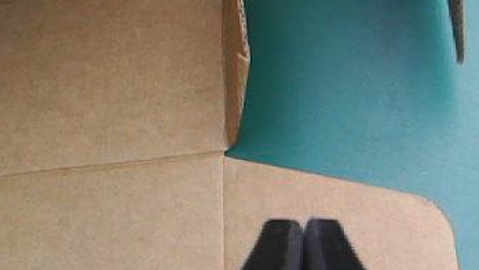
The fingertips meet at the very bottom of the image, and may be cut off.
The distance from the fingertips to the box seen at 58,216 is 23 cm.
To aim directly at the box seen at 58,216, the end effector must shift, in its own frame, down.
